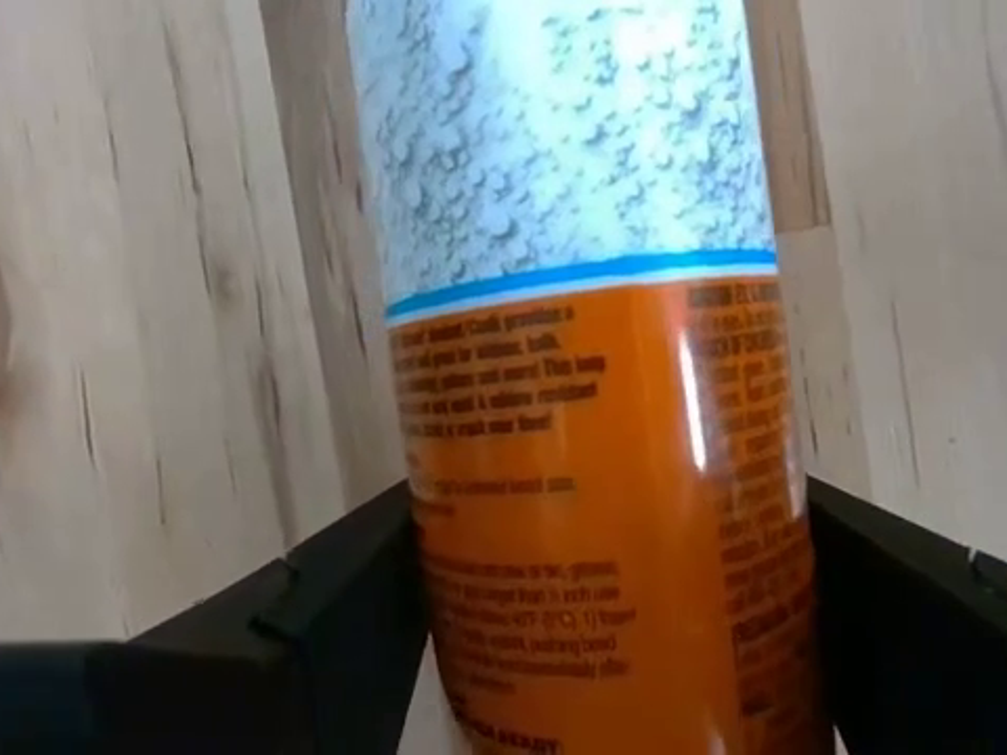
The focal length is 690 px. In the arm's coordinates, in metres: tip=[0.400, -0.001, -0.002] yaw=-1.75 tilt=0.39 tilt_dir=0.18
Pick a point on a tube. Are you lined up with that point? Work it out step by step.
Tube: pixel (582, 422)
Where the gripper would land: (615, 495)
Error right in the image ~ -0.002 m
Error up in the image ~ 0.014 m
Image right, in the arm's axes = (cos(yaw), sin(yaw)) = (cos(-1.75), sin(-1.75)) = (-0.178, -0.984)
Image up, in the arm's axes = (-sin(yaw), cos(yaw)) = (0.984, -0.178)
Move = error right * image right + error up * image up = -0.002 * (-0.178, -0.984) + 0.014 * (0.984, -0.178) = (0.014, -0.001) m
Goal = tip + move = (0.400, -0.001) + (0.014, -0.001) = (0.414, -0.002) m
Length of the move = sqrt(0.014**2 + (-0.001)**2) = 0.014 m
Lined up (within 0.02 m)? 0.014 < 0.02, so yes
